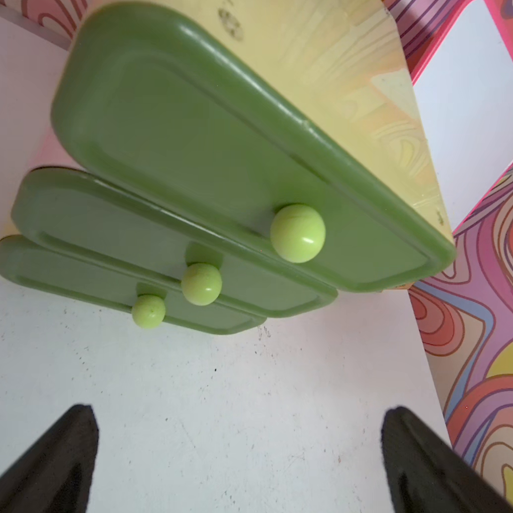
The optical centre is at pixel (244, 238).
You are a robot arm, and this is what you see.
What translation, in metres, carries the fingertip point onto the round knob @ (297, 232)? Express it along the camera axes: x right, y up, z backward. (0.021, 0.052, -0.046)
